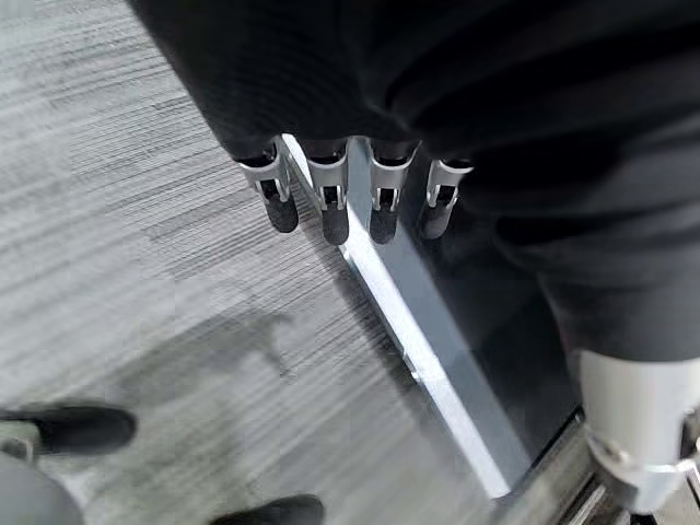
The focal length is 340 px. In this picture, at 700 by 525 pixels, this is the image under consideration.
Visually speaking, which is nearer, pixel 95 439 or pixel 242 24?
pixel 242 24

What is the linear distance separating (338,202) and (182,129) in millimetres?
503

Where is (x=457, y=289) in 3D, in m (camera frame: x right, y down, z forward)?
(0.153, 0.011, 0.523)

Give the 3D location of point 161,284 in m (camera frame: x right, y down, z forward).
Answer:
(-0.290, 0.004, 0.508)

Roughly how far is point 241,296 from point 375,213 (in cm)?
41.9

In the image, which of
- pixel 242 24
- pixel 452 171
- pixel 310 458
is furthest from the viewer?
pixel 310 458

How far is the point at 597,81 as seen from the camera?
0.045 metres

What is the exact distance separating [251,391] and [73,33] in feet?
1.973

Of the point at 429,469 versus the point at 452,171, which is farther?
the point at 429,469

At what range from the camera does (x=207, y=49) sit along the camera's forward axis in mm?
64

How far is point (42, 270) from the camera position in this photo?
465 millimetres

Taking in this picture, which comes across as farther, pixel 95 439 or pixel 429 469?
pixel 429 469

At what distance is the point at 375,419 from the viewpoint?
1.949 ft

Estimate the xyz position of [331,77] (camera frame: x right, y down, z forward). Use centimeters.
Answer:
(-0.5, -4.0, 6.7)

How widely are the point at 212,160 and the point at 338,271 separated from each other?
271 millimetres

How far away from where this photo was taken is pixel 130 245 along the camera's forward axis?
50.1 cm

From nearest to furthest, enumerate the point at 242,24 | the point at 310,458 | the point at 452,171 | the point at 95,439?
the point at 242,24, the point at 452,171, the point at 95,439, the point at 310,458

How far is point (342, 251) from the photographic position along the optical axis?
1.587 ft

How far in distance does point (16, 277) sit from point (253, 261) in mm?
304

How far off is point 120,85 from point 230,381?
478 mm

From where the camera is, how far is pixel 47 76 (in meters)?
0.489

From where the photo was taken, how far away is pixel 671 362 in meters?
0.064

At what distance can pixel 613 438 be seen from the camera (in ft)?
0.260
